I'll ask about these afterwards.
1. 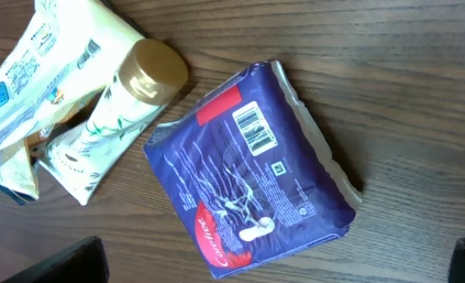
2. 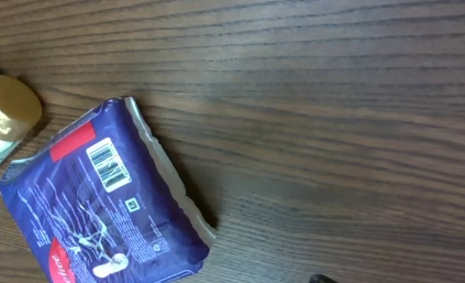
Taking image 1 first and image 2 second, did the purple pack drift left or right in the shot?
Left.
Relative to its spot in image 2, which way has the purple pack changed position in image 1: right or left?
Right.
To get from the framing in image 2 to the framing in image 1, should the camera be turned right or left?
Left.
